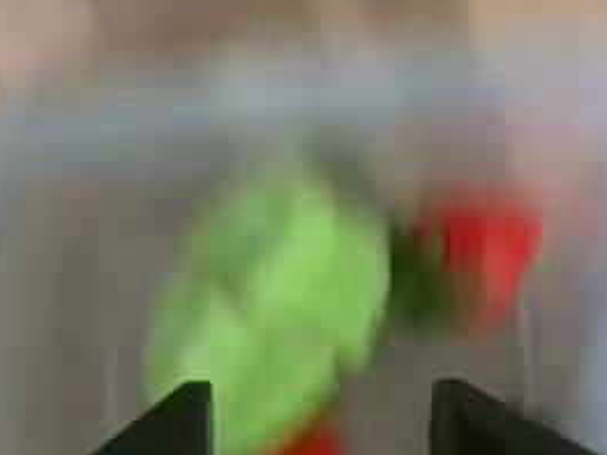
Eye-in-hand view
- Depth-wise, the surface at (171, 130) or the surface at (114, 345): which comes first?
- The surface at (171, 130) is closest.
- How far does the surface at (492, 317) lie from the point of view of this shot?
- That's 19.7 centimeters.
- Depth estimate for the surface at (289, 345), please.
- I'd estimate 16.9 centimeters.
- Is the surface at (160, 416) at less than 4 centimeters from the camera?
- no
